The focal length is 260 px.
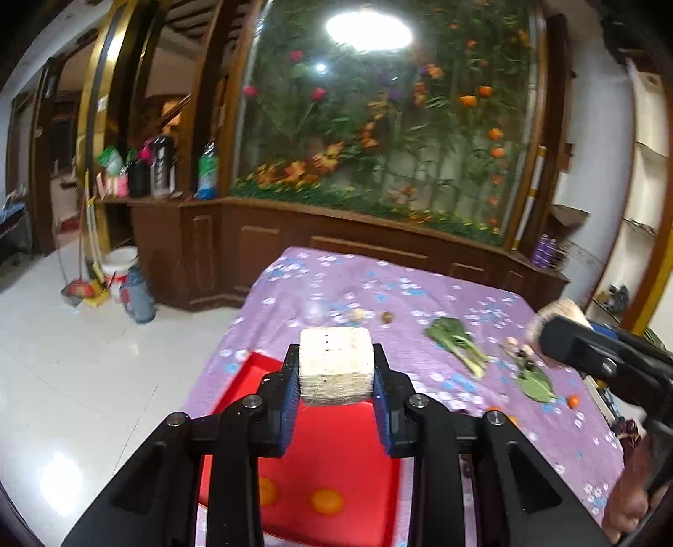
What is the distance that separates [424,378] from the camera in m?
0.418

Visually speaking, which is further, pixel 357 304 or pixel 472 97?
pixel 472 97

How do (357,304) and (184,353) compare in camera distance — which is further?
(184,353)

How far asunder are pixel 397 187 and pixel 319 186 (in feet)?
1.443

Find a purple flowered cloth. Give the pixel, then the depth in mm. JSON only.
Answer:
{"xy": [378, 286], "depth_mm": 669}

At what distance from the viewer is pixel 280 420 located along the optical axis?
7.3cm

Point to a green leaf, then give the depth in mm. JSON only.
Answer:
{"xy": [534, 384], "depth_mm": 400}

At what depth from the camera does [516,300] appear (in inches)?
29.63

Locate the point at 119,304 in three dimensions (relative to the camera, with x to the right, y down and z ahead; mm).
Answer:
(-1561, 147, 1382)

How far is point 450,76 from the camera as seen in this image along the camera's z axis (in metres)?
0.987

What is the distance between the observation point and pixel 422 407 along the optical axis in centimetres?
7.4

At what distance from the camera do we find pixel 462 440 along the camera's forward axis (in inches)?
2.45

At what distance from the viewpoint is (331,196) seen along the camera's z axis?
1381mm

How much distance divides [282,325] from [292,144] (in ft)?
3.729

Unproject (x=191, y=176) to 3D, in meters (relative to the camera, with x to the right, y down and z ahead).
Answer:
(-0.843, -0.626, 1.251)

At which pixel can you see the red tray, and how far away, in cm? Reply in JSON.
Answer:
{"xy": [336, 455], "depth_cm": 27.2}

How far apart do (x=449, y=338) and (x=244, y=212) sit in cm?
123.9

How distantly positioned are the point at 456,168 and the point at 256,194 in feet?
3.837

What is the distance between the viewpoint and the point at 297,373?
0.329ft

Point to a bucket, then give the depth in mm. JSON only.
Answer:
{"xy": [122, 270], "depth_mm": 1244}

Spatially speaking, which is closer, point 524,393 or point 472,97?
point 524,393
